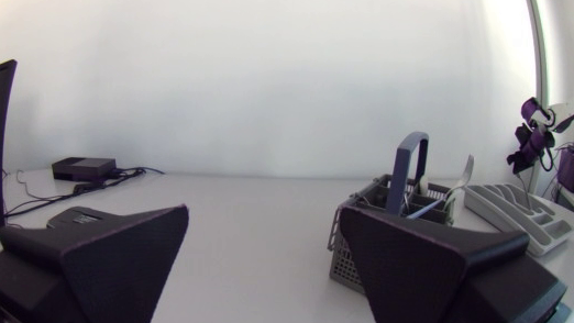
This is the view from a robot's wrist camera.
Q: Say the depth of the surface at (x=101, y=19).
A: 62.5cm
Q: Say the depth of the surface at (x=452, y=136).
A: 84.1cm
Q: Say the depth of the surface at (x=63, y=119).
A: 69.7cm
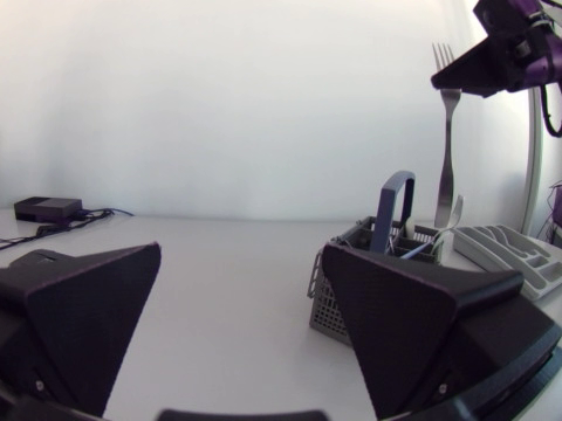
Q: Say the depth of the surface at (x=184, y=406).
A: 19.9cm
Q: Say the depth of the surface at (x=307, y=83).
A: 73.2cm
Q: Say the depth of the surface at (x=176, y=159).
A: 73.7cm
